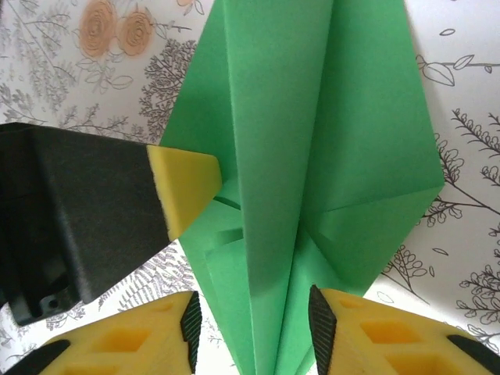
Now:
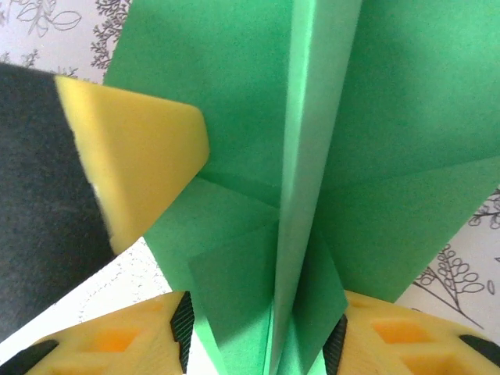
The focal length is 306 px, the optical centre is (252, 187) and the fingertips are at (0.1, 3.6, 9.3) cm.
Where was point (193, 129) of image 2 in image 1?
[212, 170]
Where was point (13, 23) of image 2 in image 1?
[82, 84]
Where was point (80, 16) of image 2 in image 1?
[132, 79]
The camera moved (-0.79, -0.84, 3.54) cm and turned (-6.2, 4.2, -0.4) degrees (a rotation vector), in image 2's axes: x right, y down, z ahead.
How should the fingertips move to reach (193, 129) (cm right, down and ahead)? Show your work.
Match in image 1: (212, 170)
Lens distortion: small
Without the rotation = (212, 170) rotated by (6.2, -4.2, 0.4) degrees = (189, 136)
Parallax in y = 136 - 129 = 7 px, too small to triangulate
Estimated depth ~ 8.1 cm
Right of the camera = (x - centre x) * depth / focal length = (193 - 252) * 8.1 / 306 = -1.6 cm
Down from the camera = (y - centre y) * depth / focal length = (129 - 187) * 8.1 / 306 = -1.5 cm
From the fingertips = (right, down, depth) - fingertips = (-1.6, -1.5, 8.1) - (0.1, 3.6, 9.3) = (-1.7, -5.1, -1.2) cm
Between the fingers? no
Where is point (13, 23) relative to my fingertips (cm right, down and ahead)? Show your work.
Match in image 1: (82, 84)
Lens distortion: small
Without the rotation = (82, 84) rotated by (6.2, -4.2, 0.4) degrees = (43, 38)
Parallax in x = 43 - 13 = 30 px
Pixels from centre = 43 - 252 = -209 px
Depth = (focal length * move right - pixels from centre * move ahead) / parallax = (306 * (-0.79) - (-209) * 3.54) / 30 = (-241.74 - (-739.86)) / 30 = 498.12 / 30 = 16.6 cm
Right of the camera ~ -13.1 cm
Down from the camera ~ -9.0 cm
From the fingertips = (right, down, depth) - fingertips = (-13.1, -9.0, 16.6) - (0.1, 3.6, 9.3) = (-13.2, -12.6, 7.3) cm
Between the fingers? no
